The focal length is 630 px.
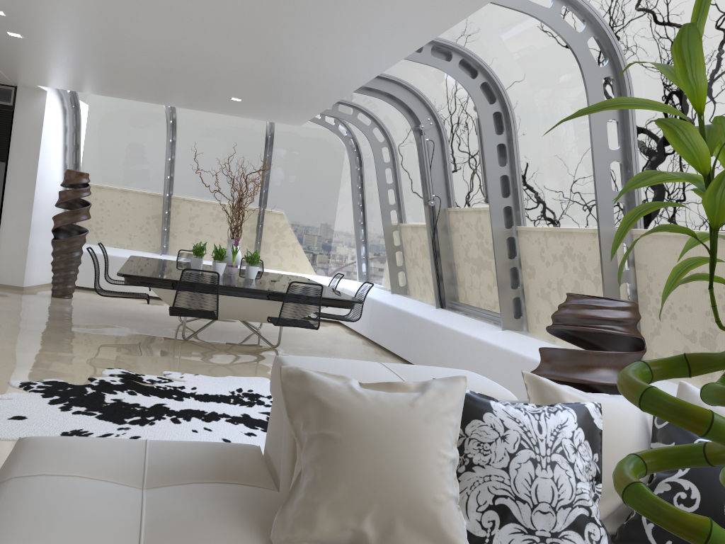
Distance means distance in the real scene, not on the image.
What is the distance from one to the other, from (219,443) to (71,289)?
747 cm

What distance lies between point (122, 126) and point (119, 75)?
2922 millimetres

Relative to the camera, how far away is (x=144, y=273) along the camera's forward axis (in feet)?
20.5

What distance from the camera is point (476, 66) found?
5.78 meters

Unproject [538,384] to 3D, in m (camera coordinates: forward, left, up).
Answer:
(2.28, -0.64, -0.41)

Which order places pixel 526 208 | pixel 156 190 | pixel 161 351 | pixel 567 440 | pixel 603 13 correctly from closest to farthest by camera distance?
pixel 567 440, pixel 603 13, pixel 526 208, pixel 161 351, pixel 156 190

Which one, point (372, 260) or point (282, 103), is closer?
point (282, 103)

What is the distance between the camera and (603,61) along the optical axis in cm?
455

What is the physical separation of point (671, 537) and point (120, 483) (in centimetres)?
174

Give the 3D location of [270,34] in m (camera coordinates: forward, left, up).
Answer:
(5.01, 0.74, 1.89)

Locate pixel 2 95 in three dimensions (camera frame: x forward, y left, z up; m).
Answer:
(10.03, 5.75, 2.81)

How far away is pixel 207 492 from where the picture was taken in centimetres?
199

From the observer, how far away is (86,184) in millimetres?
9121

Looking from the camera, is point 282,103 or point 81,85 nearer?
point 282,103

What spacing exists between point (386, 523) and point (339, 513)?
13cm

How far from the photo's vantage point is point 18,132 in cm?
902

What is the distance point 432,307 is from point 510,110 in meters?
2.70

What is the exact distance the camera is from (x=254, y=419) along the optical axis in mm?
4448

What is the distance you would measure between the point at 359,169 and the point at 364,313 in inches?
99.5

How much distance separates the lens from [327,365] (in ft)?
8.01

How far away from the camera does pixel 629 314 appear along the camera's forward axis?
3.61 meters

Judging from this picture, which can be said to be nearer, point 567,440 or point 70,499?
point 70,499

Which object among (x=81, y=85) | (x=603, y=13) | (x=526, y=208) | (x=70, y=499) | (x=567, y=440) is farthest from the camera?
(x=81, y=85)
